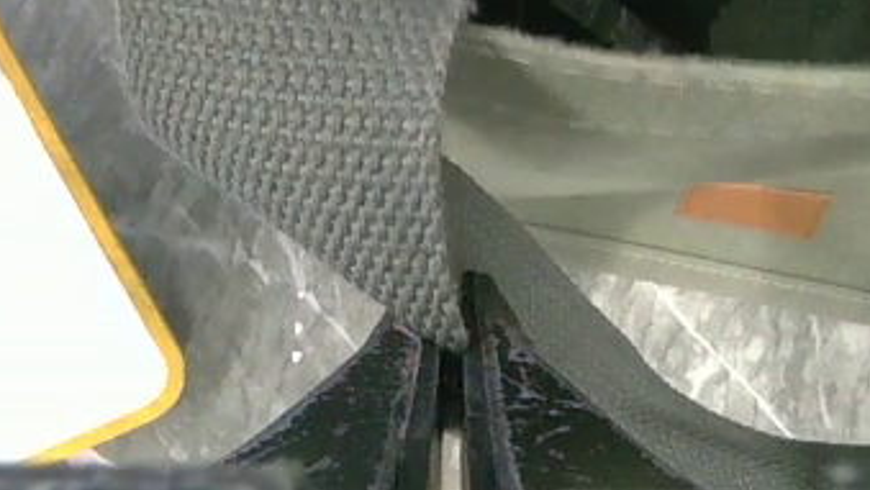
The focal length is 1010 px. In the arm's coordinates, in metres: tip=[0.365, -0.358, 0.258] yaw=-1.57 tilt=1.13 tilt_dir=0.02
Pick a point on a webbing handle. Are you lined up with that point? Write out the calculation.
Webbing handle: at (301, 98)
Going straight down, the gripper lands at: (472, 295)
Offset right in the picture ~ -0.016 m
Offset up in the picture ~ 0.015 m
Picture right, in the arm's axes = (cos(yaw), sin(yaw)) = (cos(-1.57), sin(-1.57)) = (0.001, -1.000)
Picture up, in the arm's axes = (-sin(yaw), cos(yaw)) = (1.000, 0.001)
Move = offset right * picture right + offset up * picture up = -0.016 * (0.001, -1.000) + 0.015 * (1.000, 0.001) = (0.015, 0.016) m
New position = tip + move = (0.365, -0.358) + (0.015, 0.016) = (0.380, -0.342) m
Distance to move = sqrt(0.015**2 + 0.016**2) = 0.022 m
Lined up (within 0.02 m)? 0.022 >= 0.02, so no
